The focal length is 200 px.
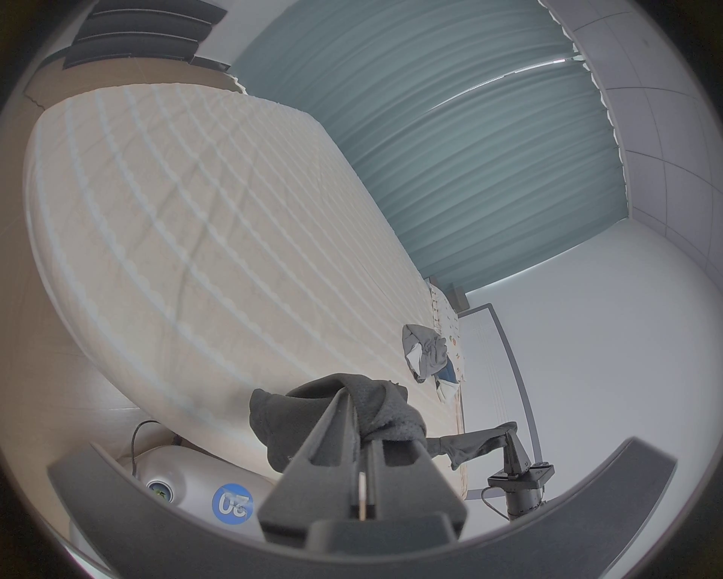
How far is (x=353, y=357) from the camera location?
0.476 meters

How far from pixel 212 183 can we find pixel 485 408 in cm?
160.5

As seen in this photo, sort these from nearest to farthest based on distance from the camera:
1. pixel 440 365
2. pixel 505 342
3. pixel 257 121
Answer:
pixel 257 121 → pixel 440 365 → pixel 505 342

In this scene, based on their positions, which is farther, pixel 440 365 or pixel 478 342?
pixel 478 342

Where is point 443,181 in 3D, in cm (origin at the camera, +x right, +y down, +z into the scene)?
(67.2, -87.7, 139.8)

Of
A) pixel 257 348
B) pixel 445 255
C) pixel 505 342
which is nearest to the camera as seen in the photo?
pixel 257 348

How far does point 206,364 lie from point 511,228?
2.121 metres

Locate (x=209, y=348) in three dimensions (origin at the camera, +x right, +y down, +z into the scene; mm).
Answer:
(-210, 83, 223)

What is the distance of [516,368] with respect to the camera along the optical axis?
104.3cm

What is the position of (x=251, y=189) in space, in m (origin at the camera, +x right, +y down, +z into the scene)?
(-0.254, -0.232, 0.391)

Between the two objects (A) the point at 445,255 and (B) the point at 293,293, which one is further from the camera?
(A) the point at 445,255

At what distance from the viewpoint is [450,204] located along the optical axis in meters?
1.489

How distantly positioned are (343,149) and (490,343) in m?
1.949

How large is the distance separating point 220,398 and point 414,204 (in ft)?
5.693

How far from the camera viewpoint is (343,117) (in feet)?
4.088

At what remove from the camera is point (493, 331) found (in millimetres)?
1373

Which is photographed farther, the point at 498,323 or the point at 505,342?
the point at 498,323

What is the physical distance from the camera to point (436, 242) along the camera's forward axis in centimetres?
171.2

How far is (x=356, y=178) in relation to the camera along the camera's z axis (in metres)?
1.187

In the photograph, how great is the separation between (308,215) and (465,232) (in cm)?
154.8

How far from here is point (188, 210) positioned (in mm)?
251

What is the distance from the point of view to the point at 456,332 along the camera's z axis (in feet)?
4.715

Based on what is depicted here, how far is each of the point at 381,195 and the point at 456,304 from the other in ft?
4.077
